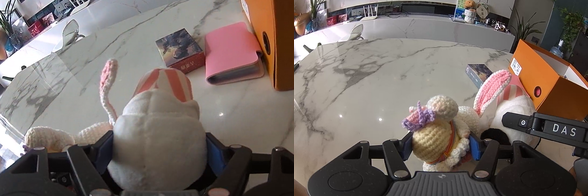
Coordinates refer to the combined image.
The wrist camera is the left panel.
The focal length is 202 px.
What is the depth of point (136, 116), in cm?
12.5
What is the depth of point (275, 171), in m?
0.066
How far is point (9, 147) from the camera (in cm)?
34.7
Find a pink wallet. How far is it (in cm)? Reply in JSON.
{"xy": [231, 52], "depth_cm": 24.9}
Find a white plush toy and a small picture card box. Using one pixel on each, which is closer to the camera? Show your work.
White plush toy: at (158, 138), depth: about 11.3 cm
Small picture card box: at (180, 49), depth: about 29.3 cm
Comparison: 11.3 < 29.3
Closer to the camera: white plush toy
